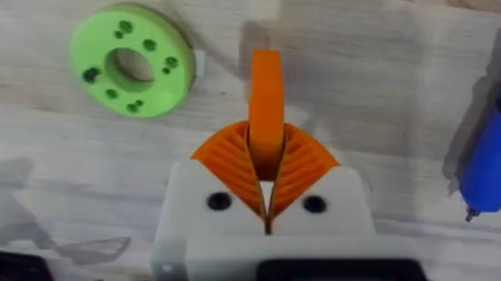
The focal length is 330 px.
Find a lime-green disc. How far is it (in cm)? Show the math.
Position in the image: (125, 26)
Edges: (89, 18), (176, 105)
Size in pixels = √((176 - 89)² + (105 - 18)²) = 123 px
True size ≈ 8.6 cm
Depth = focal length · true size / size in pixels = 330 · 8.6 / 123 = 23.1 cm
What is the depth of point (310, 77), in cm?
26.7
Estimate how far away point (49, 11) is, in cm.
24.3
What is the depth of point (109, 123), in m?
0.304
